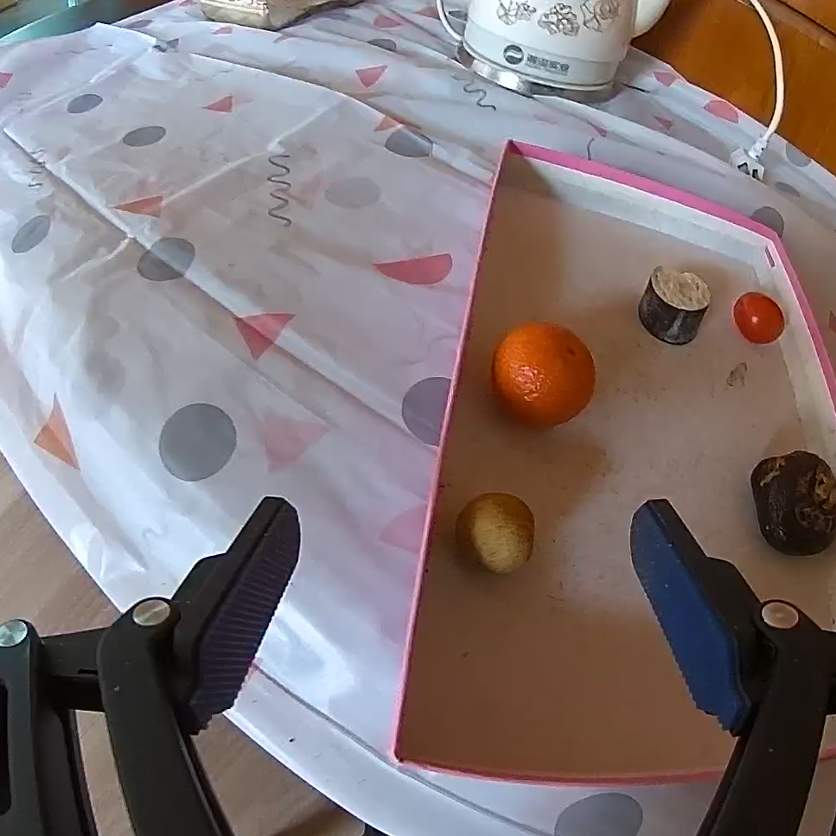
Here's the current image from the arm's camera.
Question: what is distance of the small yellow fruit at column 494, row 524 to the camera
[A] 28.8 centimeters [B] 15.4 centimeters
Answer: [B]

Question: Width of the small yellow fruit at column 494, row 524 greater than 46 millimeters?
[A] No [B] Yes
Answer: [A]

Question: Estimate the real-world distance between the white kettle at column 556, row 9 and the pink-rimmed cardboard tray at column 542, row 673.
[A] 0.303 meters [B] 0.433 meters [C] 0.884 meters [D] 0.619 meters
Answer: [B]

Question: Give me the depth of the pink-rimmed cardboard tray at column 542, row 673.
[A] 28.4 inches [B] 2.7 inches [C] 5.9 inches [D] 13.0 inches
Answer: [C]

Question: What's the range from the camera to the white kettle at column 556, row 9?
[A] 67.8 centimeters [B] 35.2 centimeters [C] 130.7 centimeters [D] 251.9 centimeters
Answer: [B]

